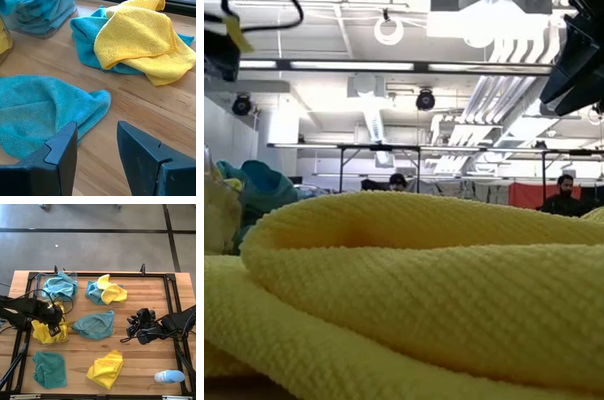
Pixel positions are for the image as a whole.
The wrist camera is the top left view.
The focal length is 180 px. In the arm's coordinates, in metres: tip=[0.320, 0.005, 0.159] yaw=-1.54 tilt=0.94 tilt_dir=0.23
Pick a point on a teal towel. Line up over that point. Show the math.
Teal towel: pixel (36, 113)
Where the gripper would land: (121, 173)
Gap right in the image ~ -0.137 m
Gap up in the image ~ 0.098 m
Image right, in the arm's axes = (cos(yaw), sin(yaw)) = (cos(-1.54), sin(-1.54)) = (0.031, -1.000)
Image up, in the arm's axes = (-sin(yaw), cos(yaw)) = (1.000, 0.031)
Move = gap right * image right + gap up * image up = -0.137 * (0.031, -1.000) + 0.098 * (1.000, 0.031) = (0.094, 0.140) m
New position = tip + move = (0.320, 0.005) + (0.094, 0.140) = (0.414, 0.145) m
Length of the move = sqrt(0.094**2 + 0.140**2) = 0.169 m
Lined up before moving (within 0.02 m)? 0.169 >= 0.02, so no
